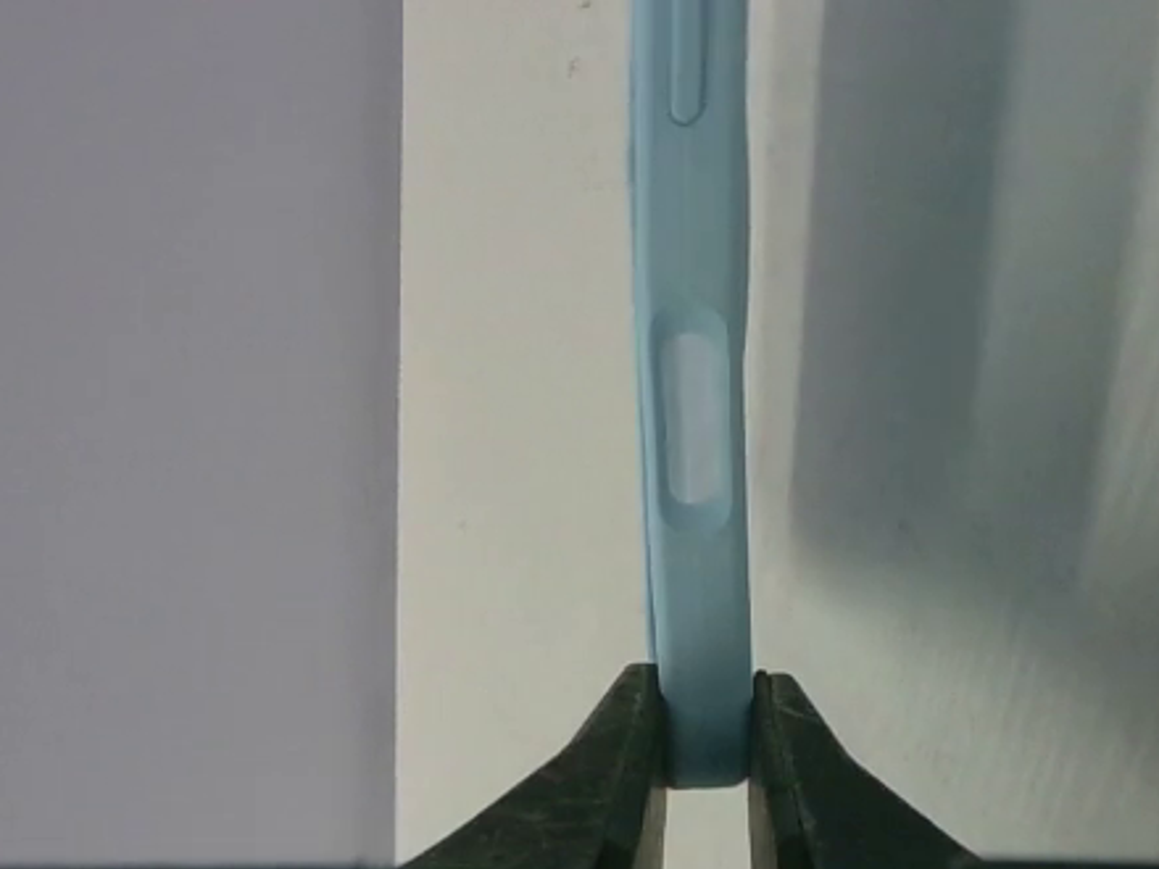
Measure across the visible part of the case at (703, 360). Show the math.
Real size ≈ 1.2 cm
Endpoints: (640, 361), (742, 360)
Size in pixels = √((742 - 640)² + (361 - 360)²) = 102 px
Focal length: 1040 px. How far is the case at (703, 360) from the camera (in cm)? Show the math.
Distance = focal length · real size / size in pixels = 1040 · 1.2 / 102 = 12.2 cm
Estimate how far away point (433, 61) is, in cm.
39.4
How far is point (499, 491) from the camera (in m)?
0.368
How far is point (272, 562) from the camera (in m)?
0.489
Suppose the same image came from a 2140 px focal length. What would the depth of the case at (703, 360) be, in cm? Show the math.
Distance = focal length · real size / size in pixels = 2140 · 1.2 / 102 = 25.2 cm
